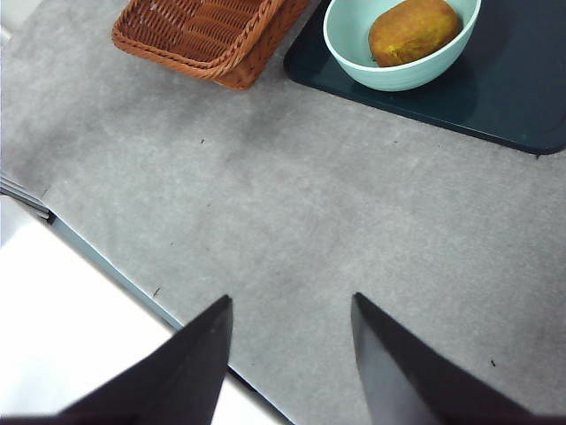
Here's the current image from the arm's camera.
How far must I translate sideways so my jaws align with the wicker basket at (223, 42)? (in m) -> left 0.076 m
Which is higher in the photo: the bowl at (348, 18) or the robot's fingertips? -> the bowl at (348, 18)
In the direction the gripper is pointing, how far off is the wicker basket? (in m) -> approx. 0.388 m
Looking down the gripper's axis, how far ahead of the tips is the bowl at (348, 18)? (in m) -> approx. 0.286 m
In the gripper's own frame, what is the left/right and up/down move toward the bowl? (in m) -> right 0.051 m; up 0.103 m
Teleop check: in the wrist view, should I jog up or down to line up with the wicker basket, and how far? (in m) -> up 0.087 m
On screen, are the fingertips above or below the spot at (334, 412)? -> above
